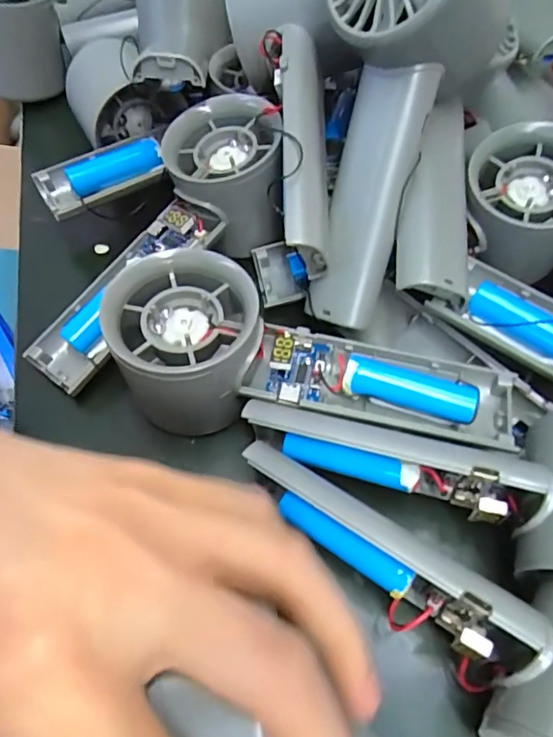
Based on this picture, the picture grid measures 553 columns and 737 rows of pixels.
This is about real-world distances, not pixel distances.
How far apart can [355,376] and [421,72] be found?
0.397 ft

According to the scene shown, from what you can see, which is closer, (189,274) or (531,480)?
(531,480)

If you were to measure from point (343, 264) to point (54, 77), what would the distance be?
0.812 feet

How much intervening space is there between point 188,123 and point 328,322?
0.397ft

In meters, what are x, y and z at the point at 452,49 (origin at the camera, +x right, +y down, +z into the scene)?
(0.068, -0.122, 0.192)

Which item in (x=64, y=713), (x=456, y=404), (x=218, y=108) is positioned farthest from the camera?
(x=218, y=108)

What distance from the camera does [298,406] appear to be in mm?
190

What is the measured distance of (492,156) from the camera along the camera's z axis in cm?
23.4

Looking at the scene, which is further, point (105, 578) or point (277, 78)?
point (277, 78)

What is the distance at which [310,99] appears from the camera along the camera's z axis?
21.3cm

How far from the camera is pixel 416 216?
0.210m

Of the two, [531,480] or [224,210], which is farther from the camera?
[224,210]

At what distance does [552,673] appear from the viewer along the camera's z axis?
0.134 meters

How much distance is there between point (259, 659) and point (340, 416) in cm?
9.8

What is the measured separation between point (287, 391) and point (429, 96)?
0.130 meters

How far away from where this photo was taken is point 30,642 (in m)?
0.095

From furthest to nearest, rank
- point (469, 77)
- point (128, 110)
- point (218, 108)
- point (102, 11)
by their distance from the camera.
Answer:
1. point (102, 11)
2. point (128, 110)
3. point (218, 108)
4. point (469, 77)

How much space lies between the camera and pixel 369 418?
18.8 centimetres

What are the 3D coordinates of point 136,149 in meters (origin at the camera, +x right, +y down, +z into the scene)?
(-0.073, -0.115, 0.263)

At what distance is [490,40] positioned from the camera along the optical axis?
0.201 metres

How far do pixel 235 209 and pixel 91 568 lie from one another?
0.173 metres

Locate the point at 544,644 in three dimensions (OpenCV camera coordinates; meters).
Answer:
(0.074, 0.076, 0.139)

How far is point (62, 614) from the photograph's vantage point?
10.0cm
